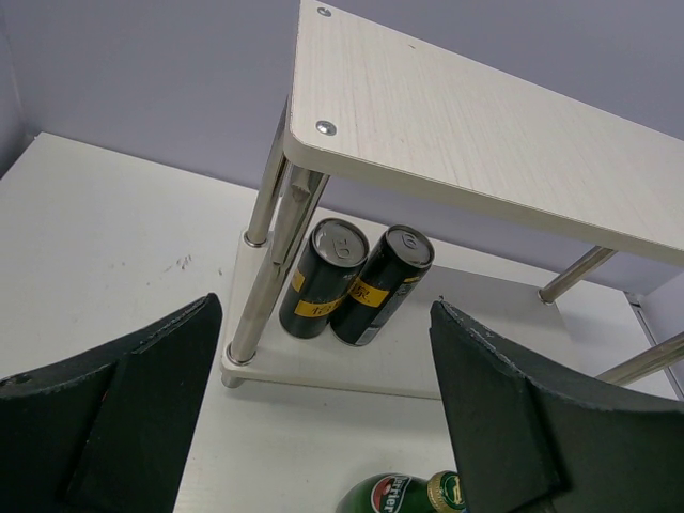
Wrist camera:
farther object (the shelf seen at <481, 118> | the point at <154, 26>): the point at <154, 26>
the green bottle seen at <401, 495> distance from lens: 0.341 m
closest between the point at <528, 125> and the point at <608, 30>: the point at <528, 125>
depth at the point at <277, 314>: 0.469 m
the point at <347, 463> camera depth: 0.467 m
